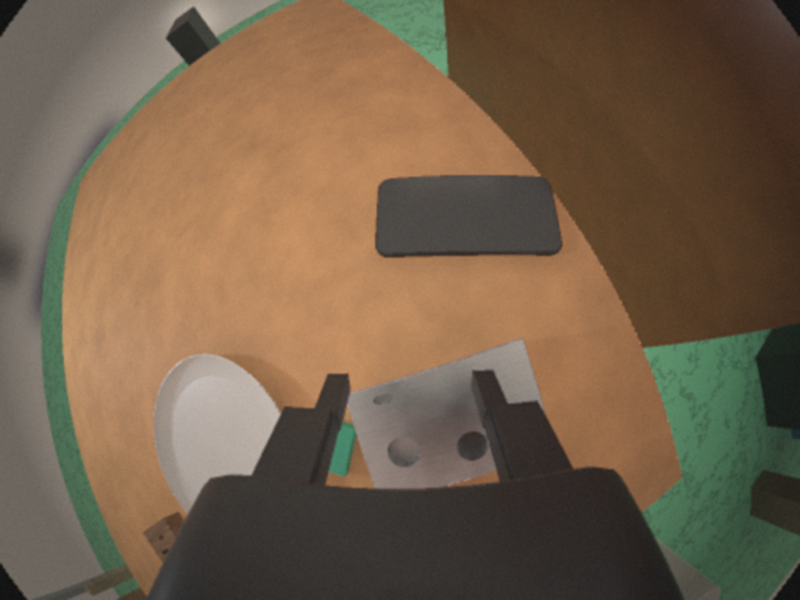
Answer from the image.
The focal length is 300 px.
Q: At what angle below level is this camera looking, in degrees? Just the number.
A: 76
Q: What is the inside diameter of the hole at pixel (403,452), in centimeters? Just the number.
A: 1.9
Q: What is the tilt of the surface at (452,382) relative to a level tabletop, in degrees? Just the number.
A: 0
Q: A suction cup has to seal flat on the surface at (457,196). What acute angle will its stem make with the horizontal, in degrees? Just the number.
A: 90
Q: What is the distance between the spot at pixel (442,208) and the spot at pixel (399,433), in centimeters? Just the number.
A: 18.0
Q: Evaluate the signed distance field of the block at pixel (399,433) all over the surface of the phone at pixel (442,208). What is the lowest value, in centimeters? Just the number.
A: 7.2
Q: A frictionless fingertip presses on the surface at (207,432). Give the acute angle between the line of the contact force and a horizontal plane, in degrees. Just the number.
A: 90
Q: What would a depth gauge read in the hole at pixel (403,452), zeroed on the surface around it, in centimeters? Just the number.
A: 0.8
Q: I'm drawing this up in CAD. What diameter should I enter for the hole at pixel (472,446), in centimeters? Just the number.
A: 1.8
